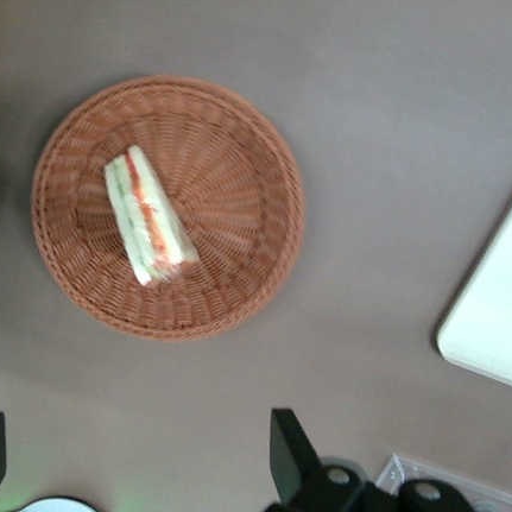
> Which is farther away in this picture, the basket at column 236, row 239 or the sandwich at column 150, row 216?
basket
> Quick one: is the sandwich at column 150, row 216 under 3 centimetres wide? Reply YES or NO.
NO
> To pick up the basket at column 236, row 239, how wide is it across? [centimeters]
29.5
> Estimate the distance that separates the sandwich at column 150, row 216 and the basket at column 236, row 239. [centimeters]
12.8
